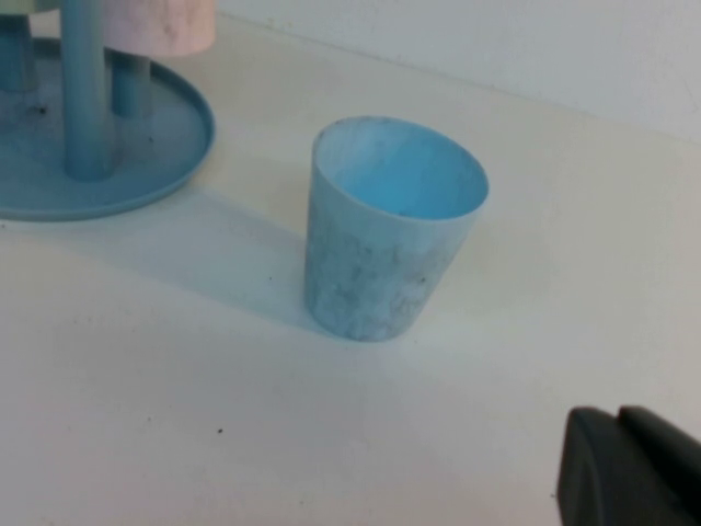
Which is the far one, the spot at pixel (450, 294) or the spot at pixel (608, 475)?
The spot at pixel (450, 294).
Tell me how far it is between the spot at pixel (454, 396) and the spot at pixel (390, 29). (Unit: cm) No need to be exact.
Approx. 37 centimeters.
From where the camera stands, is the spot at pixel (390, 29) or the spot at pixel (400, 330) closer?
The spot at pixel (400, 330).
Tell me the distance between the camera and the spot at pixel (241, 370). (Unit: cm) No need to be exact.
Approx. 30 centimeters.
Straight-line distance, the spot at pixel (400, 330) to the spot at pixel (241, 370), in cm? No need to be exact.
Approx. 8 centimeters.
